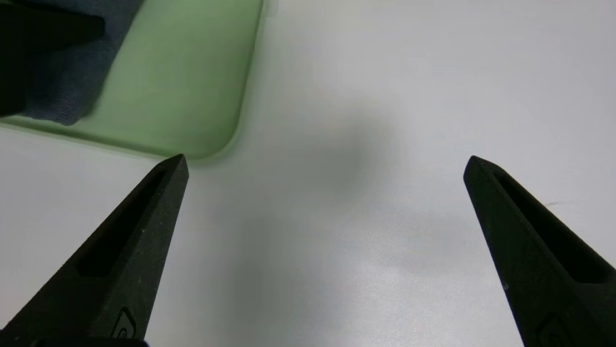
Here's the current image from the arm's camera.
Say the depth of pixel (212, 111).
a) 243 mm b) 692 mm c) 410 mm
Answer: a)
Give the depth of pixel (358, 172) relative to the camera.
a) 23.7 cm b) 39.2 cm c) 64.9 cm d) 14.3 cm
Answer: a)
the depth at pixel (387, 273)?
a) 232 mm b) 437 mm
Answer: a)
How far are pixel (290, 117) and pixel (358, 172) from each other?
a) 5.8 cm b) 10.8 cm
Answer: a)
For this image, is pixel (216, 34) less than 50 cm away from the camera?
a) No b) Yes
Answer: b)
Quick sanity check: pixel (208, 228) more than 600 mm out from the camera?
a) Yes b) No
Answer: b)
